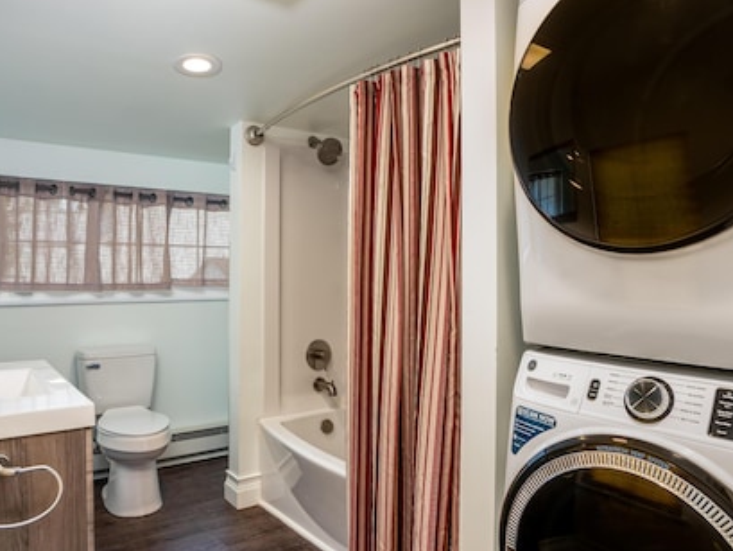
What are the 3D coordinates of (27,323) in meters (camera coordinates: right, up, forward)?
(-2.08, -0.30, 3.07)

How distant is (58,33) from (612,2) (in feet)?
5.78

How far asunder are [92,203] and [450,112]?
8.52 ft

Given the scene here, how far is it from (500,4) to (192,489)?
2952 mm

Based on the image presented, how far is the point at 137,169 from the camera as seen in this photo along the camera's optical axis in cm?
344

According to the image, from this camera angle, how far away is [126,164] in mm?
3403

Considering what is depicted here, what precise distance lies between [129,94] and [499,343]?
2.02 m

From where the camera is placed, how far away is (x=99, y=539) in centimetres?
244

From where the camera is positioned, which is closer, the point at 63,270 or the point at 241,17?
the point at 241,17

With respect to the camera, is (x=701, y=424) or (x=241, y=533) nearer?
(x=701, y=424)

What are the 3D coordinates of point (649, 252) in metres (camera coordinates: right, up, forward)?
(0.55, 0.05, 1.04)

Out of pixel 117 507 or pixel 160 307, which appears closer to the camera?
pixel 117 507

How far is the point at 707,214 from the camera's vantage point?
37.7 inches

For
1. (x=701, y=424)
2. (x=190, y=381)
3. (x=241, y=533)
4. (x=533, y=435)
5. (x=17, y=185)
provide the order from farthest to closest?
(x=190, y=381) → (x=17, y=185) → (x=241, y=533) → (x=533, y=435) → (x=701, y=424)

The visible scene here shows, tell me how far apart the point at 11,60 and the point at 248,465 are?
2216 mm

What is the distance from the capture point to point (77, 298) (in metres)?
3.22

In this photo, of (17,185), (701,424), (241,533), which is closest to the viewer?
(701,424)

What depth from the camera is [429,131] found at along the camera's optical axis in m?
1.65

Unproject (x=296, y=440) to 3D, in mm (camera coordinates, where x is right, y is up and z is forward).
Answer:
(-359, -831, 2626)

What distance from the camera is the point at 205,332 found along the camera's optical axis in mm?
3702

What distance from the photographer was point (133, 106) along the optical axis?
99.1 inches

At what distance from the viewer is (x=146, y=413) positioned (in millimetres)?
2972

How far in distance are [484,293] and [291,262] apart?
1.74 metres
